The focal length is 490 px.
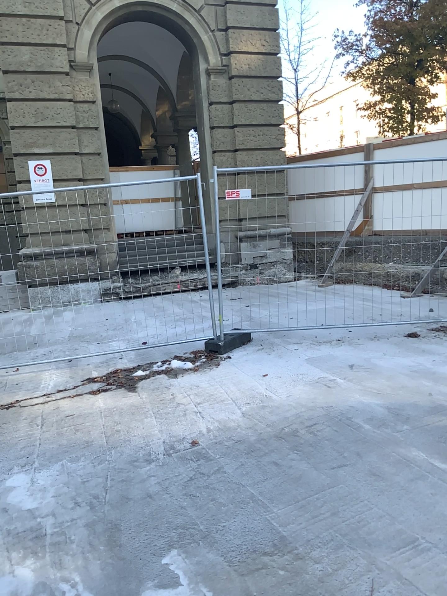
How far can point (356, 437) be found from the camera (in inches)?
125

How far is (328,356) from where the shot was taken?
16.3 feet

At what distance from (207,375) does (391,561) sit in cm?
288

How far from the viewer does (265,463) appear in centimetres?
300

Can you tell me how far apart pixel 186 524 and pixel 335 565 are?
30.2 inches

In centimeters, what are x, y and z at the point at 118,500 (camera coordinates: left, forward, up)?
(58, 275, -116)

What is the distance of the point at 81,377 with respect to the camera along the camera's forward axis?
4969mm

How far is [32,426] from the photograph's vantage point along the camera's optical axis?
3910 mm

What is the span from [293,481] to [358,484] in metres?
0.35

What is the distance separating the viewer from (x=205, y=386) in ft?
14.7

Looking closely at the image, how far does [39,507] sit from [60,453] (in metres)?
0.64

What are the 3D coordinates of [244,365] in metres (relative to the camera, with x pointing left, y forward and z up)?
(-0.22, 4.98, -0.75)

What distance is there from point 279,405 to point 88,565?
1.94 meters

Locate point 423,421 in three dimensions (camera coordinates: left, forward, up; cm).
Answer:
(-134, 329, -87)

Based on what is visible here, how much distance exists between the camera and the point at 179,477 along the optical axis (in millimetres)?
2934

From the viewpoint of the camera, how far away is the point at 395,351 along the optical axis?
4.92 metres

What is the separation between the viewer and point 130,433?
11.9 feet
